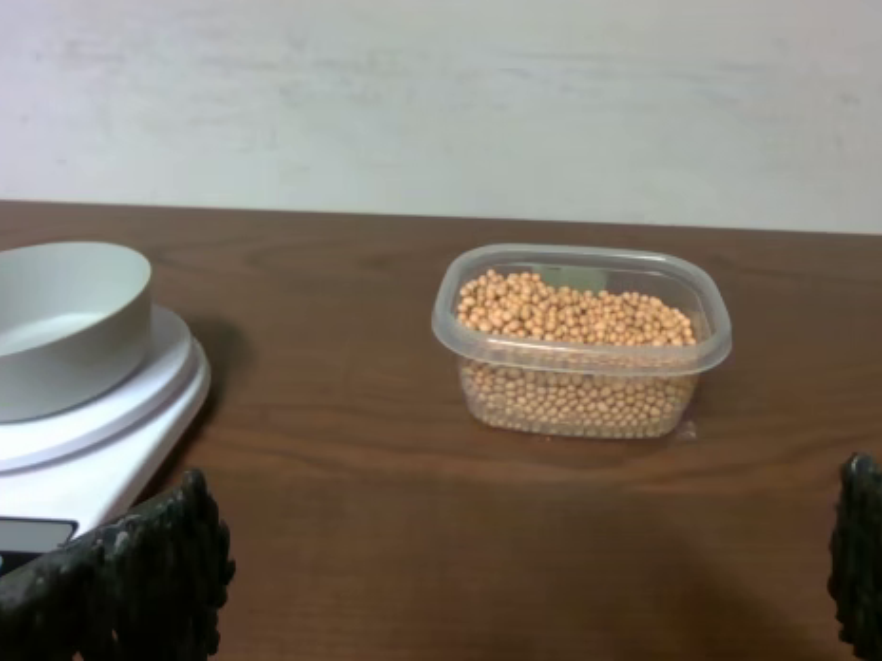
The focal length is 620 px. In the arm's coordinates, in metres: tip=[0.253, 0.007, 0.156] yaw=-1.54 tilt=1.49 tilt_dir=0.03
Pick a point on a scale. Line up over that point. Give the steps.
Scale: at (76, 443)
Spot straight below the gripper: below the image
Error right in the image ≈ -0.209 m
Error up in the image ≈ 0.160 m
Image right, in the arm's axes = (cos(yaw), sin(yaw)) = (cos(-1.54), sin(-1.54)) = (0.031, -1.000)
Image up, in the arm's axes = (-sin(yaw), cos(yaw)) = (1.000, 0.031)
Move = error right * image right + error up * image up = -0.209 * (0.031, -1.000) + 0.160 * (1.000, 0.031) = (0.154, 0.214) m
Goal = tip + move = (0.253, 0.007) + (0.154, 0.214) = (0.407, 0.221) m
Length of the move = sqrt(0.154^2 + 0.214^2) = 0.264 m
Lined up to begin with (within 0.02 m)? 0.264 >= 0.02, so no
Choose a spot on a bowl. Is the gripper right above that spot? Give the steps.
Bowl: at (25, 320)
Spot straight below the gripper: below the image
Error right in the image ≈ -0.281 m
Error up in the image ≈ 0.238 m
Image right, in the arm's axes = (cos(yaw), sin(yaw)) = (cos(-1.54), sin(-1.54)) = (0.031, -1.000)
Image up, in the arm's axes = (-sin(yaw), cos(yaw)) = (1.000, 0.031)
Move = error right * image right + error up * image up = -0.281 * (0.031, -1.000) + 0.238 * (1.000, 0.031) = (0.229, 0.288) m
Goal = tip + move = (0.253, 0.007) + (0.229, 0.288) = (0.482, 0.295) m
Length of the move = sqrt(0.229^2 + 0.288^2) = 0.368 m
Lined up (within 0.02 m)? 0.368 >= 0.02, so no
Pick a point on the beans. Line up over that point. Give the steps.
Beans: at (571, 320)
Spot straight below the gripper: below the image
Error right in the image ≈ 0.033 m
Error up in the image ≈ 0.245 m
Image right, in the arm's axes = (cos(yaw), sin(yaw)) = (cos(-1.54), sin(-1.54)) = (0.031, -1.000)
Image up, in the arm's axes = (-sin(yaw), cos(yaw)) = (1.000, 0.031)
Move = error right * image right + error up * image up = 0.033 * (0.031, -1.000) + 0.245 * (1.000, 0.031) = (0.246, -0.025) m
Goal = tip + move = (0.253, 0.007) + (0.246, -0.025) = (0.499, -0.018) m
Length of the move = sqrt(0.246^2 + (-0.025)^2) = 0.247 m
Lined up to begin with (within 0.02 m)? 0.247 >= 0.02, so no
